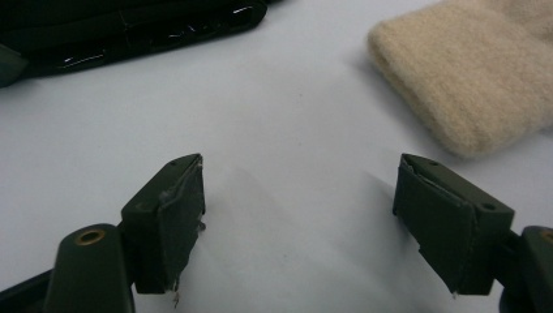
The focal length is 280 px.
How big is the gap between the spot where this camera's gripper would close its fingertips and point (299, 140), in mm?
16

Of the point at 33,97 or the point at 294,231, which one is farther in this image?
the point at 33,97

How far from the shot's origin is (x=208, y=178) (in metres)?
0.11

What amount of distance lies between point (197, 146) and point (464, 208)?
0.10 metres

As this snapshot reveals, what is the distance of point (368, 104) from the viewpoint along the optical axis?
0.427ft

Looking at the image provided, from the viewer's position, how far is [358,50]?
0.15 m

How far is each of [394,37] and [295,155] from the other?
0.224 ft

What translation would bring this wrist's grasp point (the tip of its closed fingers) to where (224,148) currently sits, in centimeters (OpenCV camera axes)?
(-3.0, -1.0, 0.7)

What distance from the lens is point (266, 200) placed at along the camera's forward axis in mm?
108

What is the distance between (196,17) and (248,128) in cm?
7.3

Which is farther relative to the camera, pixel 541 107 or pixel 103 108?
pixel 103 108

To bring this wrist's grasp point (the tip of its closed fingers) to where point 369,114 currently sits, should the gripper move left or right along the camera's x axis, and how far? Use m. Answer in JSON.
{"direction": "right", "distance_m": 0.033}

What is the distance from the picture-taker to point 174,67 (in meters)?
0.14

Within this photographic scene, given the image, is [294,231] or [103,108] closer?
[294,231]

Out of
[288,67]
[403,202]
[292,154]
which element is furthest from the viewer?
[288,67]

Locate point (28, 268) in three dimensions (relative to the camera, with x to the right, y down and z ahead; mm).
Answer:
(-85, 38, 97)

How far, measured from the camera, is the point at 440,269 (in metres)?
0.07

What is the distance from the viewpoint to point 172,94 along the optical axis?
0.13m

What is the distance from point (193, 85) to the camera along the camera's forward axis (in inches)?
5.36

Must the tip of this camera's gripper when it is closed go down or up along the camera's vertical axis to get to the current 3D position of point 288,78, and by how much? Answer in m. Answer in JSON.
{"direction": "up", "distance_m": 0.044}

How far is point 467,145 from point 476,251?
56 mm

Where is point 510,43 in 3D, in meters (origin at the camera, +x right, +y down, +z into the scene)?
(0.094, -0.045, 0.113)

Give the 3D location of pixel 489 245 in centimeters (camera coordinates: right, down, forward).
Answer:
(4.7, 2.0, 6.1)

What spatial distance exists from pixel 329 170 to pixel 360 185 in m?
0.01

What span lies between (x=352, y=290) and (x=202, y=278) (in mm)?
50

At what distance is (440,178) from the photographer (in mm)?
75

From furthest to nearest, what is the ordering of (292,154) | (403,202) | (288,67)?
(288,67) → (292,154) → (403,202)
